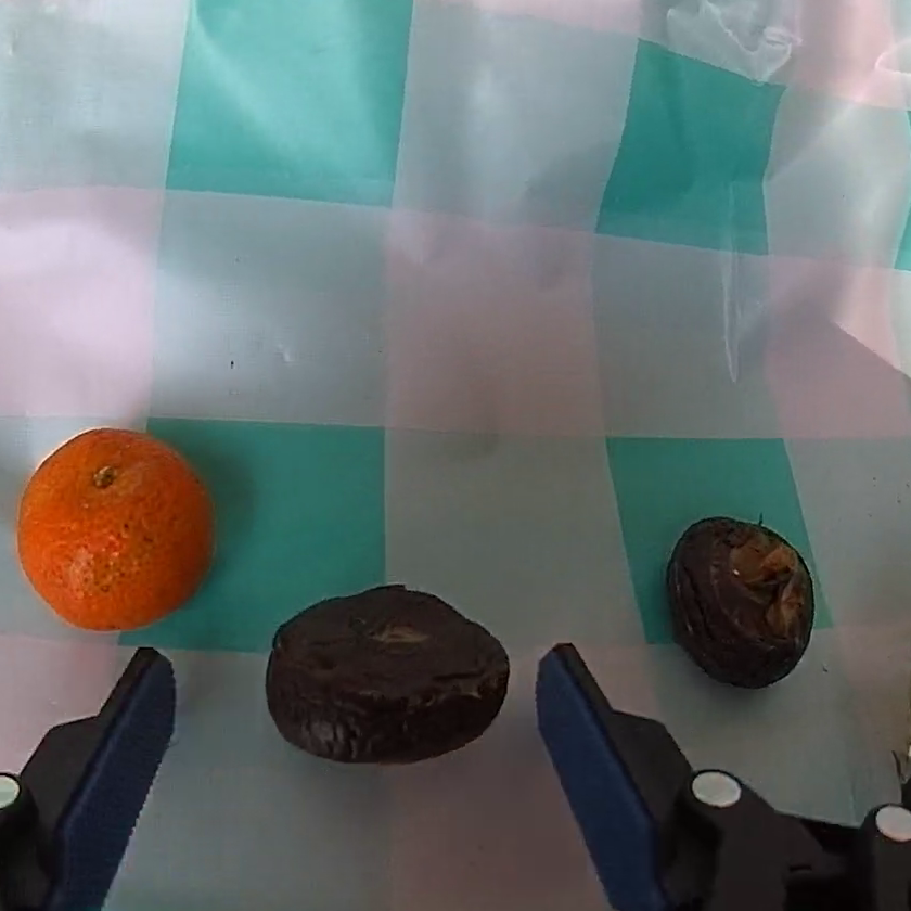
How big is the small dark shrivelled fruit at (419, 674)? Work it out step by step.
Physical size ≈ 3.9 cm
Edges: (266, 674), (508, 674)
Size in the image = 508 - 266 = 242 px
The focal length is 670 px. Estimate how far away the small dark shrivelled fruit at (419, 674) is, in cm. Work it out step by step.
Distance = focal length × physical size / size in the image = 670 × 3.9 / 242 = 10.8 cm
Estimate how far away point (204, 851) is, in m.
0.105
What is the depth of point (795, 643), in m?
0.114
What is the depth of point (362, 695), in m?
0.097
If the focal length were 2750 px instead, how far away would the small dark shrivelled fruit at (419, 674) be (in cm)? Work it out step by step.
Distance = focal length × physical size / size in the image = 2750 × 3.9 / 242 = 44.3 cm
